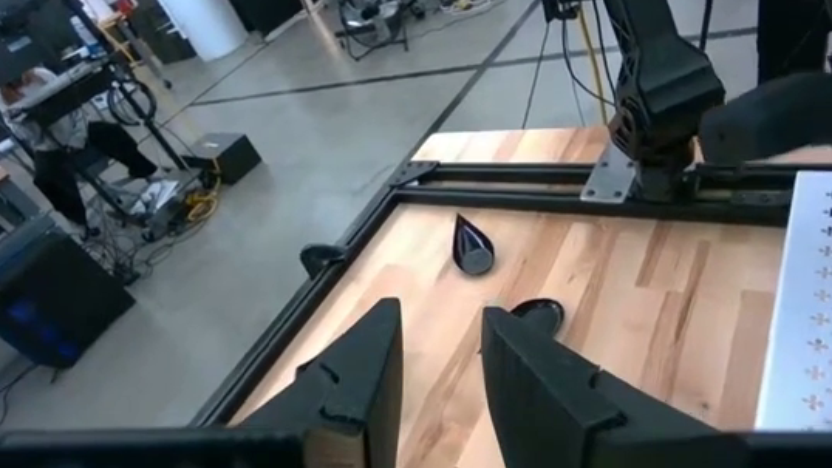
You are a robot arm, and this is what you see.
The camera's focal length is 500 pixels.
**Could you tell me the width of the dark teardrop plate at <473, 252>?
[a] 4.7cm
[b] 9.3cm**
a

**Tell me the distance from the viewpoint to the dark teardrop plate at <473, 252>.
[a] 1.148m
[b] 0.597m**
b

